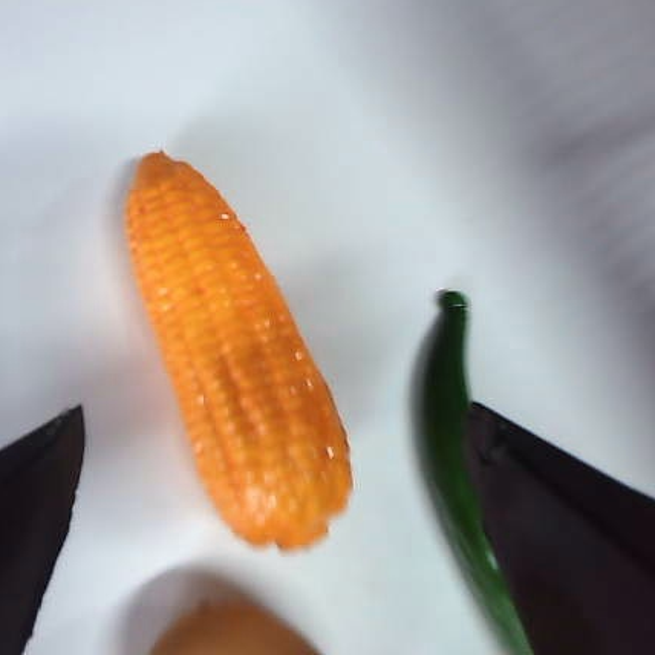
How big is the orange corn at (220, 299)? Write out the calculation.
True span ≈ 13.1 cm
Edges: (174, 160), (302, 545)
Span in pixels = √((302 − 174)² + (545 − 160)²) = 406 px
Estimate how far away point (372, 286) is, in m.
0.291
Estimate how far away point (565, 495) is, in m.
0.095
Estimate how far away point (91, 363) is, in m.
0.253
